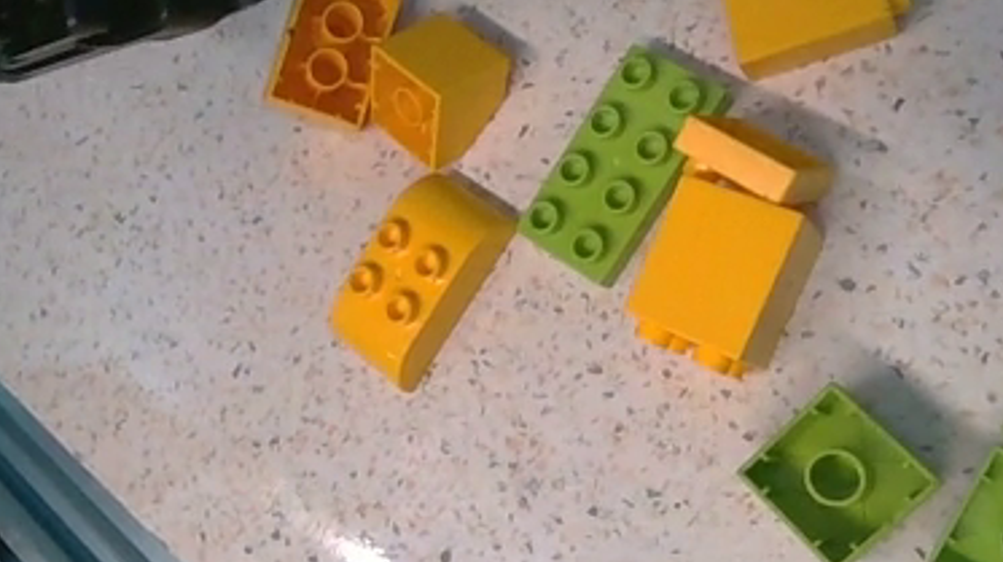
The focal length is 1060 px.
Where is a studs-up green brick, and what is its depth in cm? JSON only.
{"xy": [603, 192], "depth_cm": 29.4}
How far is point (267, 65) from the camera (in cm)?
38.7
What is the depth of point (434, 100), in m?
0.31
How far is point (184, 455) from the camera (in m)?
0.38
